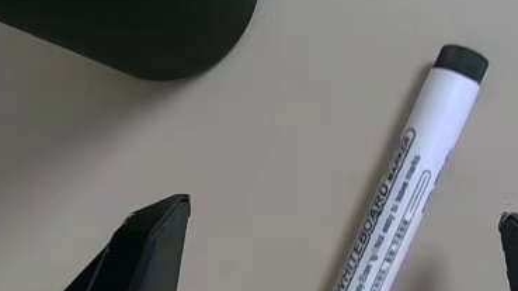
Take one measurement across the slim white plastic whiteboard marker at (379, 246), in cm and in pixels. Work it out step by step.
Physical size ~ 1.3 cm
Endpoints: (358, 237), (403, 257)
Size in the image = sqrt((403 - 358)**2 + (257 - 237)**2) = 49 px
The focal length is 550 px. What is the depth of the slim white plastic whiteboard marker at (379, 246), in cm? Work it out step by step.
Distance = focal length * physical size / size in the image = 550 * 1.3 / 49 = 14.6 cm
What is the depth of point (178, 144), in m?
0.171
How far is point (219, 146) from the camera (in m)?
0.168
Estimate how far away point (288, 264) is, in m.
0.160
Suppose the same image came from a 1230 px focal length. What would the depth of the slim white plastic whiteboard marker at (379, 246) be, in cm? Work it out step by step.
Distance = focal length * physical size / size in the image = 1230 * 1.3 / 49 = 32.6 cm
